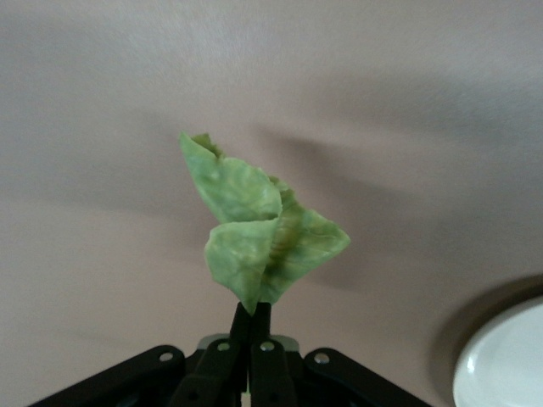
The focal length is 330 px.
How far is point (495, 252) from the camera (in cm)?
27.6
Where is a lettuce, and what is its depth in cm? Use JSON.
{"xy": [259, 233], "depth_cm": 13.9}
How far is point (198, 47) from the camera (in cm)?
23.6
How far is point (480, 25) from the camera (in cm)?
21.4
